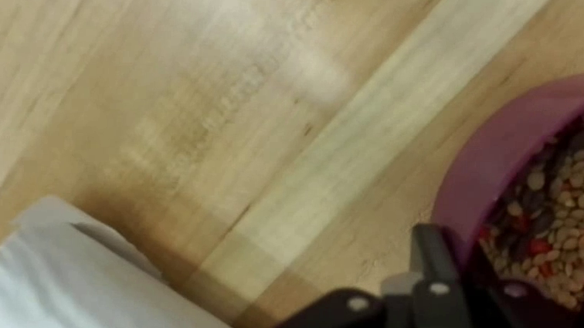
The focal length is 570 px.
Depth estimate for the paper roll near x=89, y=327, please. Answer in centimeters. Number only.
18.8
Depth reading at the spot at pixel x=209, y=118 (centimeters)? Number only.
21.2
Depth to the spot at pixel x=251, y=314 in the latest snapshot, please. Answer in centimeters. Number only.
23.5
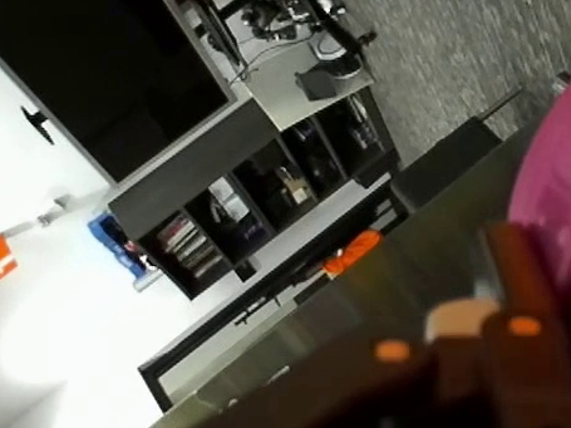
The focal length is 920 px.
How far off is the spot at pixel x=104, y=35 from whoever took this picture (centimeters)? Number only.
456.2
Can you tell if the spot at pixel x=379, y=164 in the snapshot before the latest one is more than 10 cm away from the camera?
Yes.
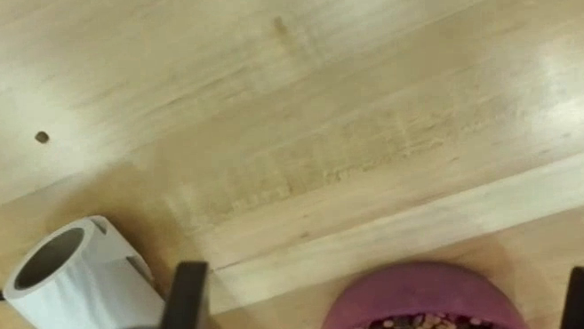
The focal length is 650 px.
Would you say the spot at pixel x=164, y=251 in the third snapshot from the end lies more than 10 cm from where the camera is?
Yes.
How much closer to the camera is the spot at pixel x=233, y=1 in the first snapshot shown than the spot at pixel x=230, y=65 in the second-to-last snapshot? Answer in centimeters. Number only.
479.5
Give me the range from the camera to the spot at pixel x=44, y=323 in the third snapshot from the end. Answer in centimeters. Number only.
18.5
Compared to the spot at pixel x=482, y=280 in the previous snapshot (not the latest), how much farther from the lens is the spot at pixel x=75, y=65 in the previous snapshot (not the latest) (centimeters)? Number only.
443.5
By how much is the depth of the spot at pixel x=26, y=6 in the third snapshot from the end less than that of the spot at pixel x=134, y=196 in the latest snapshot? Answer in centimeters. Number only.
9.7
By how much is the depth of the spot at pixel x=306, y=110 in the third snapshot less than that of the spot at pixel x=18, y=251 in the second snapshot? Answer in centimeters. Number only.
520.3
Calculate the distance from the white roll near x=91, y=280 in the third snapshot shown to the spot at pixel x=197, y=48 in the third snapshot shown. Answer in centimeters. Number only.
10.9
